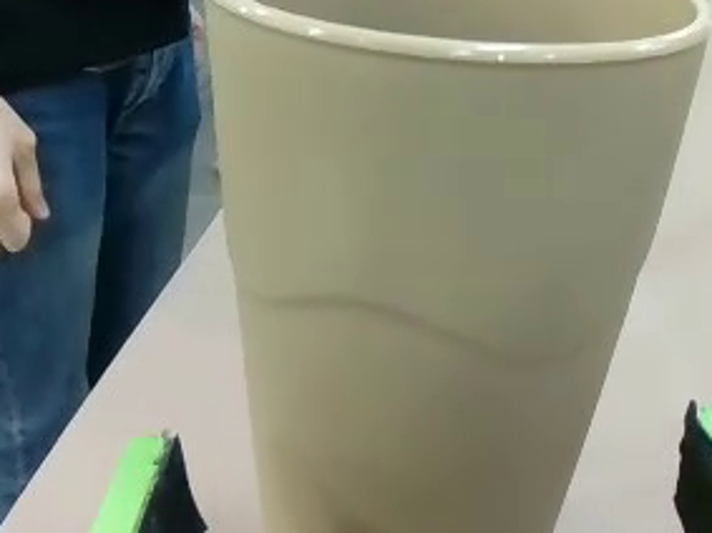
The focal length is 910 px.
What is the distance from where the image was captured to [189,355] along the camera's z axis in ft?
1.019

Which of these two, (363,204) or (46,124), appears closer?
(363,204)

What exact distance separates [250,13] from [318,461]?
8.1 centimetres

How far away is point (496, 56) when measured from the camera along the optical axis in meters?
0.105

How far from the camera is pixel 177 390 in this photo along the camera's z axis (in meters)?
0.293

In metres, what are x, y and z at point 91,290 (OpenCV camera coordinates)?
(-0.231, 0.024, 0.781)

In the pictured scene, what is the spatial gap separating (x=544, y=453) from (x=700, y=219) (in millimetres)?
288

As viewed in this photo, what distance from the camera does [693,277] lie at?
0.368 m

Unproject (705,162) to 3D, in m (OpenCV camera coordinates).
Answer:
(0.192, -0.054, 0.474)

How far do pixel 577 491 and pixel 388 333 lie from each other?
0.489ft

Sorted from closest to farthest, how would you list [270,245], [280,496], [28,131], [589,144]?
[589,144], [270,245], [280,496], [28,131]

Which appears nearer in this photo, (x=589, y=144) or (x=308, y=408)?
(x=589, y=144)

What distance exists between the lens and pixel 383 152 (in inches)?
4.71

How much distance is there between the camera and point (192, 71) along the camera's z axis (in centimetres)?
80.7

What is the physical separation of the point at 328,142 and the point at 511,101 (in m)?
0.027

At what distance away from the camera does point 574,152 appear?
0.117 meters

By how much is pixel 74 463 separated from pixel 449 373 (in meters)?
0.160

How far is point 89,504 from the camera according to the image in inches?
9.67

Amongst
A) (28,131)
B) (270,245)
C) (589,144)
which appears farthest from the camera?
(28,131)

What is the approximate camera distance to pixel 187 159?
0.853 metres

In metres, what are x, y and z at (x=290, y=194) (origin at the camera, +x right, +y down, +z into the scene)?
(-0.009, -0.010, 0.132)

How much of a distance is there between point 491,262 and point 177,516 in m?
0.057

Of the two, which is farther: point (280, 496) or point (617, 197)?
point (280, 496)
